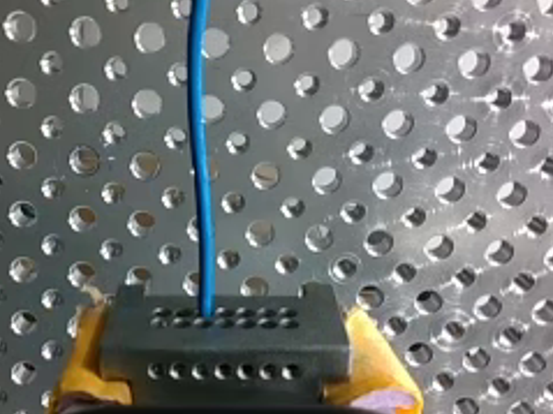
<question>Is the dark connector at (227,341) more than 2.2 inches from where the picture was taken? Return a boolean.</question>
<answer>True</answer>
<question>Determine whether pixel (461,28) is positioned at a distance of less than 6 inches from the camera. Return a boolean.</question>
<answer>False</answer>
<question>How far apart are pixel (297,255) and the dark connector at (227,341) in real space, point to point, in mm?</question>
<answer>Roughly 123 millimetres</answer>
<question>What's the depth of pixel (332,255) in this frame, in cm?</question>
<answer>Roughly 23.9 centimetres</answer>
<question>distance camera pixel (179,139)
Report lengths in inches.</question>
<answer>Roughly 8.9 inches</answer>
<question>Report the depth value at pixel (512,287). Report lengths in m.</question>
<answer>Roughly 0.247 metres</answer>
